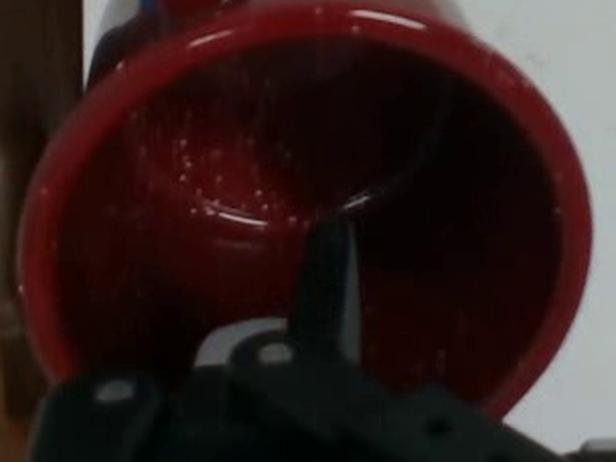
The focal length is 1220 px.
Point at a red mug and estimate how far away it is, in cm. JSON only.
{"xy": [298, 78], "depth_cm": 28.6}
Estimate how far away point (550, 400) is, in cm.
46.4
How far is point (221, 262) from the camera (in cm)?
28.3
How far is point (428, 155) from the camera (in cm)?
28.9
